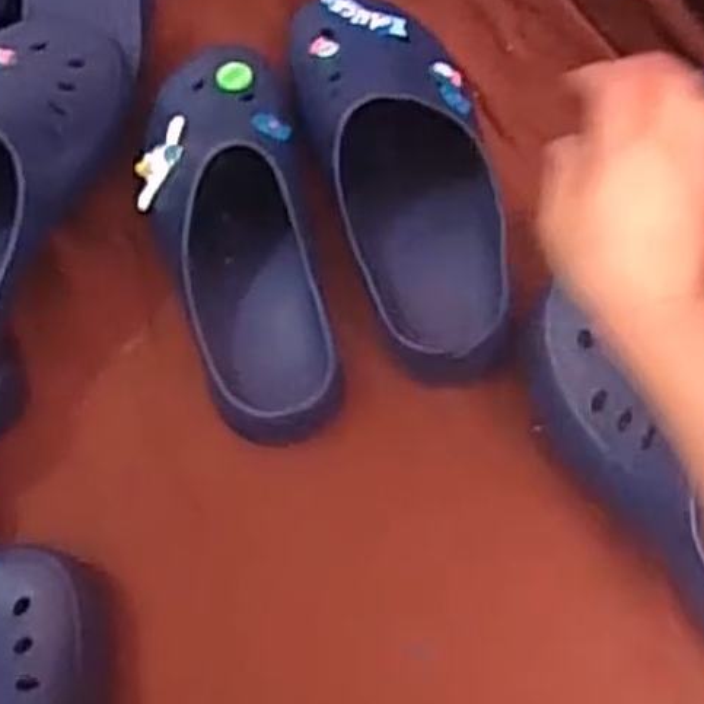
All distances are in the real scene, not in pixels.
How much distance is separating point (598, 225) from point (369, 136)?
12.93 inches

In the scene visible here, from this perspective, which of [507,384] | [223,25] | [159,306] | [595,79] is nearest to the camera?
[595,79]

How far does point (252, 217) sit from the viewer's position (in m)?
0.744

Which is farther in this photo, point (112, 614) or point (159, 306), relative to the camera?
point (159, 306)

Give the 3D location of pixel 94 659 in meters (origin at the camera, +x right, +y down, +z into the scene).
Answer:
(-0.140, 0.167, 0.549)

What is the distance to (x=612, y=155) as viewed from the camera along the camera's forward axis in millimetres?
476

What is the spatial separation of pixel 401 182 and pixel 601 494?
0.274 metres

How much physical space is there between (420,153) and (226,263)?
16.5 centimetres

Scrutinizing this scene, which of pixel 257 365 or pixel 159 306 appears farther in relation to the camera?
pixel 159 306

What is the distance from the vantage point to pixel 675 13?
0.762 meters

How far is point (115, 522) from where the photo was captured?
0.620 meters

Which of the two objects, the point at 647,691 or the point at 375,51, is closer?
the point at 647,691

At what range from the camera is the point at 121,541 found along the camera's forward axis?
0.614 m

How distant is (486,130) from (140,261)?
27.0 centimetres

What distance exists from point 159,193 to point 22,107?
97mm

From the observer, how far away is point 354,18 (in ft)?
2.366

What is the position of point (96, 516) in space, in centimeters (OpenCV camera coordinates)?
(-15.6, 10.1, 62.1)

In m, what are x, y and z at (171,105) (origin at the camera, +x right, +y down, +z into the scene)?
(-0.124, -0.169, 0.708)

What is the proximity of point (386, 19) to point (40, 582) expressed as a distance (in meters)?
0.444

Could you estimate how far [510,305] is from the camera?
2.076 ft

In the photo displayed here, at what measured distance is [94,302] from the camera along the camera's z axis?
72.1cm

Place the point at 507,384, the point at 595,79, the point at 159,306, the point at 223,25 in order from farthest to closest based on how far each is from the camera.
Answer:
the point at 223,25 → the point at 159,306 → the point at 507,384 → the point at 595,79

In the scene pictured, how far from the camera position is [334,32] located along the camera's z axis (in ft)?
2.351
